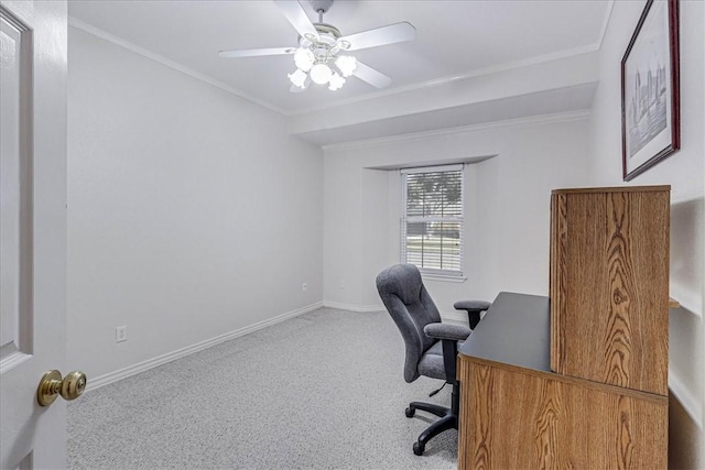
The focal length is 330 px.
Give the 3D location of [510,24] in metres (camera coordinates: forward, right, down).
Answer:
(2.34, 1.12, -1.48)

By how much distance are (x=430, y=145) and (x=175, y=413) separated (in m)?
3.64

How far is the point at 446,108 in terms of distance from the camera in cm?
324

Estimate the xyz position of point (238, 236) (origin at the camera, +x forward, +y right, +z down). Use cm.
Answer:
(355, -122, 1)

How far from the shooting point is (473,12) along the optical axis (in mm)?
2205

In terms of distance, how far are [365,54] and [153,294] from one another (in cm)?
269

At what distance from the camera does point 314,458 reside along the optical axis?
67.5 inches

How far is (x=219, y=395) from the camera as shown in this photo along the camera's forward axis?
2.33m

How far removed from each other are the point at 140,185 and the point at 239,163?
1066mm

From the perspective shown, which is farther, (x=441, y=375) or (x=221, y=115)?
(x=221, y=115)

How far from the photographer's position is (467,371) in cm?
109

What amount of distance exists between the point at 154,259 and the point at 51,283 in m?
2.37

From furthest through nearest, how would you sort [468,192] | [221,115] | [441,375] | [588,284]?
[468,192]
[221,115]
[441,375]
[588,284]

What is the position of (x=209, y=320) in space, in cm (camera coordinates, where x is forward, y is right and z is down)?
(327, -141, 85)

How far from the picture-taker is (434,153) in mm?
4070

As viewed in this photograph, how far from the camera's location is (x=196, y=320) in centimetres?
315

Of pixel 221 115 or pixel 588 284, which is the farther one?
pixel 221 115

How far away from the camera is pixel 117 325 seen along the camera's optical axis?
2.55 metres

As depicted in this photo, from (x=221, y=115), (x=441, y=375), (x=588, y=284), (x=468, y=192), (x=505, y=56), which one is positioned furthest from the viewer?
(x=468, y=192)

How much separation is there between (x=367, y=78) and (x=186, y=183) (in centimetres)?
186

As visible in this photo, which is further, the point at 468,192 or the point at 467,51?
the point at 468,192

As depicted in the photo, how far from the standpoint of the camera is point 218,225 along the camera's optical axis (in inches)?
131

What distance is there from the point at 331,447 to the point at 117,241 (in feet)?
7.03
